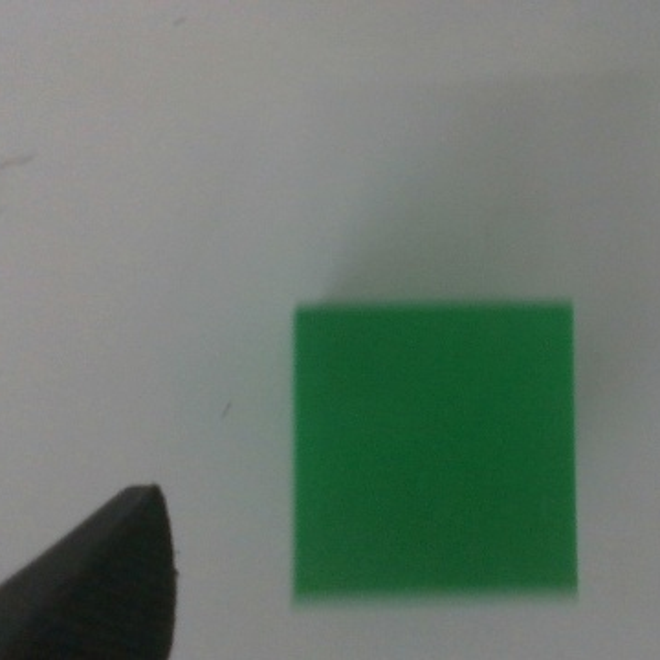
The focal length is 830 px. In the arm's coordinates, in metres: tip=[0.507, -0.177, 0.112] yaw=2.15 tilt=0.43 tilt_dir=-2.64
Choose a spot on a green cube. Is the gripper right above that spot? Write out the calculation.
Green cube: pixel (435, 451)
Going straight down, the gripper lands at: (428, 498)
Gap right in the image ≈ 0.002 m
Gap up in the image ≈ 0.008 m
Image right, in the arm's axes = (cos(yaw), sin(yaw)) = (cos(2.15), sin(2.15)) = (-0.547, 0.837)
Image up, in the arm's axes = (-sin(yaw), cos(yaw)) = (-0.837, -0.547)
Move = gap right * image right + gap up * image up = 0.002 * (-0.547, 0.837) + 0.008 * (-0.837, -0.547) = (-0.008, -0.003) m
Target = tip + move = (0.507, -0.177) + (-0.008, -0.003) = (0.499, -0.180) m
Length of the move = sqrt((-0.008)^2 + (-0.003)^2) = 0.009 m
Lined up (within 0.02 m)? 0.009 < 0.02, so yes
